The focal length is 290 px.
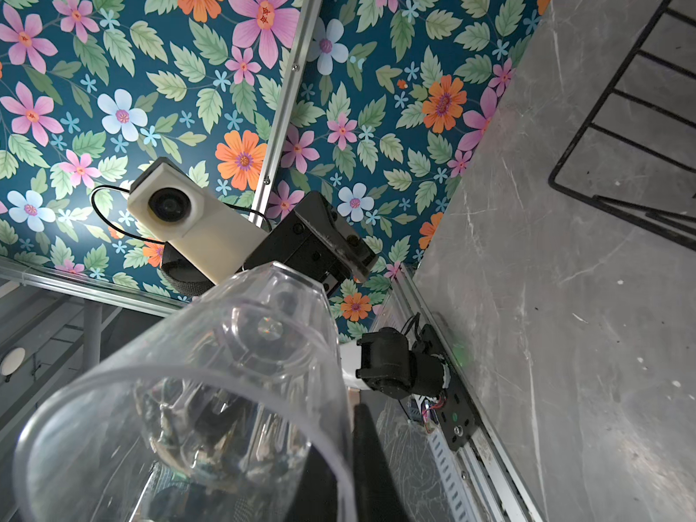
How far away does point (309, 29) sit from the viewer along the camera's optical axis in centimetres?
51.8

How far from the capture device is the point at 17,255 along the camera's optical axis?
66.8cm

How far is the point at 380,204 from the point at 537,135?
13.23 inches

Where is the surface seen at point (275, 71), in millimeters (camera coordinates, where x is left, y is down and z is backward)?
(143, -353, -565)

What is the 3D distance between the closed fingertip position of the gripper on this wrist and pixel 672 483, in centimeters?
30.9

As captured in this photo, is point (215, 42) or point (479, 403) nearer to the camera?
point (479, 403)

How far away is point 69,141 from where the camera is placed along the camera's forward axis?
58.2 cm

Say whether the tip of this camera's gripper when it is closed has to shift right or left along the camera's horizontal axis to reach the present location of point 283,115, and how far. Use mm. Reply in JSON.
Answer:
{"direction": "left", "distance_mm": 125}

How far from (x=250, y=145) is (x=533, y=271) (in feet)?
1.852

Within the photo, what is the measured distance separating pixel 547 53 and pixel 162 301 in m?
0.937

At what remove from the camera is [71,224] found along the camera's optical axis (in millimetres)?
651

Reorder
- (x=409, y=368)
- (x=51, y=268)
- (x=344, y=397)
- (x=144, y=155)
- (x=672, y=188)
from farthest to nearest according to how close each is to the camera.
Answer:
(x=51, y=268)
(x=144, y=155)
(x=409, y=368)
(x=672, y=188)
(x=344, y=397)

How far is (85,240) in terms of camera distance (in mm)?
669

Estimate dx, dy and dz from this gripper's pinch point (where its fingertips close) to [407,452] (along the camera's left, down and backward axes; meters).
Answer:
(-0.110, 0.275, -0.444)

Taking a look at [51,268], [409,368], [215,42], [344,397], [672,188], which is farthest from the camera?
[51,268]

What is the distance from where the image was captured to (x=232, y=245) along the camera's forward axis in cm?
20.5

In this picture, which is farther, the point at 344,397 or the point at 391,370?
the point at 391,370

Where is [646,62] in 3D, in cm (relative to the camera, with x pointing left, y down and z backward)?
(-33.2, -20.9, -32.4)

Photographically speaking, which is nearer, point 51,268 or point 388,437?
point 388,437

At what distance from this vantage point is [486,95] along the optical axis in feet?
2.046

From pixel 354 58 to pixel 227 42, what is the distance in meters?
0.245

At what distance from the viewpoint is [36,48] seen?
51.5 centimetres

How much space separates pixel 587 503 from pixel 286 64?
72.5 centimetres

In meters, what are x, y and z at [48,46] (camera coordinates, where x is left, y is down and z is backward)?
(0.550, -0.368, -0.516)

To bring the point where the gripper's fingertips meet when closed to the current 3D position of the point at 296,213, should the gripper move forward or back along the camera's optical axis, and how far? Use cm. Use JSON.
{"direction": "forward", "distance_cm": 9.9}

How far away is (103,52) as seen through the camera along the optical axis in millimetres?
527

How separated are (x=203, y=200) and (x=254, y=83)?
0.499 metres
